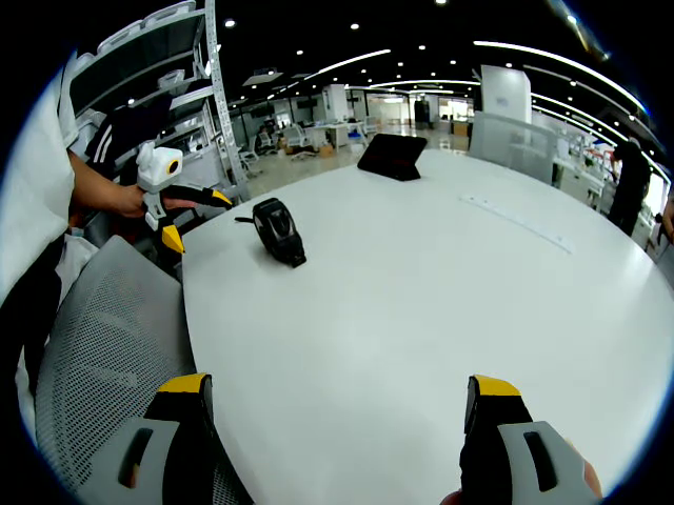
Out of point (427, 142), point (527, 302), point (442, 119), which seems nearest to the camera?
point (527, 302)

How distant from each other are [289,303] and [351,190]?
0.379 metres

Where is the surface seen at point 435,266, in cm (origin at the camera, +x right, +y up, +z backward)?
(12.2, 0.1, -26.9)

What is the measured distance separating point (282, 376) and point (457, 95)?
664.6 centimetres

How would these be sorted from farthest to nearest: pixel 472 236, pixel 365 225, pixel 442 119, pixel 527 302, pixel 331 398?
pixel 442 119 > pixel 365 225 > pixel 472 236 > pixel 527 302 > pixel 331 398

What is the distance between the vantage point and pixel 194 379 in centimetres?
8.6

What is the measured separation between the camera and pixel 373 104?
479.1cm

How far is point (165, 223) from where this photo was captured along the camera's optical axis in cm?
25.4

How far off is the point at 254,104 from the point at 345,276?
658.4cm

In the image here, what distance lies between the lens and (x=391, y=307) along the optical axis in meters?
0.230

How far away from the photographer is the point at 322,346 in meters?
0.205

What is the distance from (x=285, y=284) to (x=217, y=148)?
52.76 inches

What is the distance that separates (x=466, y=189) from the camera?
1.502ft

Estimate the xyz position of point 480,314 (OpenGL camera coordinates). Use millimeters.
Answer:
(152, -50, -203)

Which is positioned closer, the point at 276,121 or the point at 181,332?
the point at 181,332

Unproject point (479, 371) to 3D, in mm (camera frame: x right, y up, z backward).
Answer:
(125, -94, -156)

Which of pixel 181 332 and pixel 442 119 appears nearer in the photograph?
pixel 181 332

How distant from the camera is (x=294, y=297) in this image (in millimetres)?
267

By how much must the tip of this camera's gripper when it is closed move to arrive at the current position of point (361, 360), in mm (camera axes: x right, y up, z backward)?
(15, -22, -63)

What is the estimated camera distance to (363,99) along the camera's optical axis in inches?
187.71

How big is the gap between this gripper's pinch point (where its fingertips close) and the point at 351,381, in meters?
0.061

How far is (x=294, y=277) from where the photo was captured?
11.79 inches

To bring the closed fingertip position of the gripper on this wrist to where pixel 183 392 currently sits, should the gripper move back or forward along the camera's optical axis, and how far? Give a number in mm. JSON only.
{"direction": "back", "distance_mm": 53}

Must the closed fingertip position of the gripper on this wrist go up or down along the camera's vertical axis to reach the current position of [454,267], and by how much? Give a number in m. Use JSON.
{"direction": "up", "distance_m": 0.062}

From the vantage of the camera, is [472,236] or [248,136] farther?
[248,136]

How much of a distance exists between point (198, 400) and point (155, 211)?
12.18 inches

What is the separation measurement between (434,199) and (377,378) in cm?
38.7
